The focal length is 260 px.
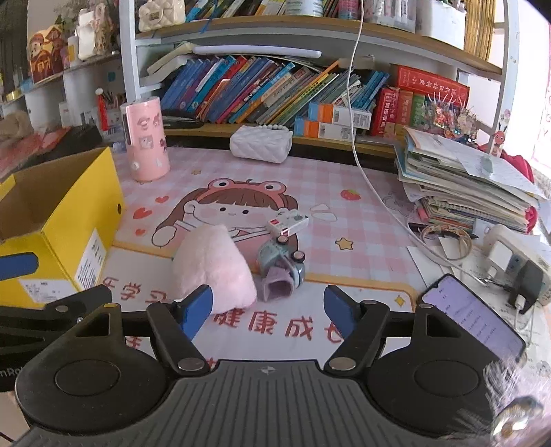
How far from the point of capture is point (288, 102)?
22.67 inches

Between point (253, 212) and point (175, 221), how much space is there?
0.121m

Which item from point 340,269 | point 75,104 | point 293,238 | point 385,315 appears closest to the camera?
point 385,315

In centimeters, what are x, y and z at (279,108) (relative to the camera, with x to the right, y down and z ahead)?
(3.0, -30.0, 59.2)

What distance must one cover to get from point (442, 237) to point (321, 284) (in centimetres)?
22.9

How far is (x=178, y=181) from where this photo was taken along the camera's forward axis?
0.471 meters

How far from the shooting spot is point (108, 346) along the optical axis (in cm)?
5.7

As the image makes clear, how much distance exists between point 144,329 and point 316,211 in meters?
0.345

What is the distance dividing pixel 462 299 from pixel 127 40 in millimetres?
849

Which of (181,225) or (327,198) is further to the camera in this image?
(327,198)

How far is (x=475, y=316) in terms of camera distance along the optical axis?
0.696ft

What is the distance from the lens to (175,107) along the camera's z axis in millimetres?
641

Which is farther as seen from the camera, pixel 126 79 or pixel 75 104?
pixel 75 104

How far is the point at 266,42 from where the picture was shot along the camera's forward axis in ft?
1.776

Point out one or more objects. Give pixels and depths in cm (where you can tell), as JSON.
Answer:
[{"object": "phone", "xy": [471, 319], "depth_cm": 21.0}, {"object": "pink cylinder", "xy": [146, 137], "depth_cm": 42.2}, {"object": "white quilted pouch", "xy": [260, 145], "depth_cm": 50.2}, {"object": "small toy car", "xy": [282, 271], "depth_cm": 25.2}, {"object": "charger", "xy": [527, 282]}]

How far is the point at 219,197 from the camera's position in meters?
0.424

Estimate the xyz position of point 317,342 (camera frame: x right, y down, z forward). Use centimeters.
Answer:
(4.9, 10.9, 22.7)

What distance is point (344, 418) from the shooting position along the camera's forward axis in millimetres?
39
